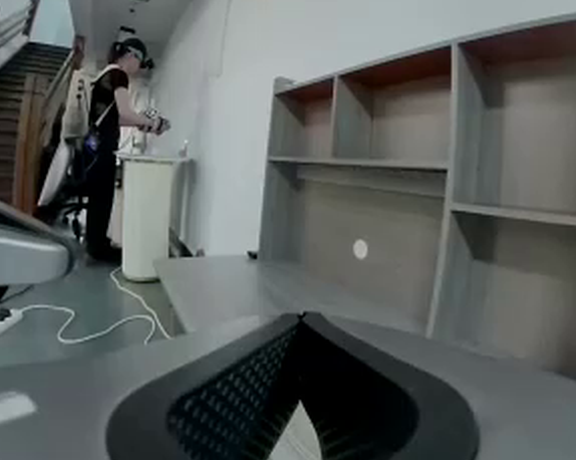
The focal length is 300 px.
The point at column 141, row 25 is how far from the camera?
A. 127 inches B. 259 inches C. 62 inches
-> A
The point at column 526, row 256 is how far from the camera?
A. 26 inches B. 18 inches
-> B
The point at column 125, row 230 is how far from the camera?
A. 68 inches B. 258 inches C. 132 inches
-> A
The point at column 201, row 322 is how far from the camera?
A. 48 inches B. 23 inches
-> B
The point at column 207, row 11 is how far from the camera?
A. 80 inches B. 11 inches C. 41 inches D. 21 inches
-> A
